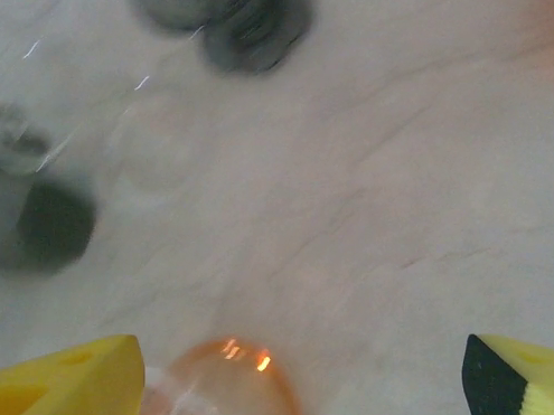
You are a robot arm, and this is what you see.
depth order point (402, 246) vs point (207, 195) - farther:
Point (207, 195).
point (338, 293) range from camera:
28cm.
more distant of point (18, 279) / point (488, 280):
Point (18, 279).
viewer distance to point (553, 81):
25cm.
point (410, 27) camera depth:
29cm.
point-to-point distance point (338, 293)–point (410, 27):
18cm.
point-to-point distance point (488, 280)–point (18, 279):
38cm.
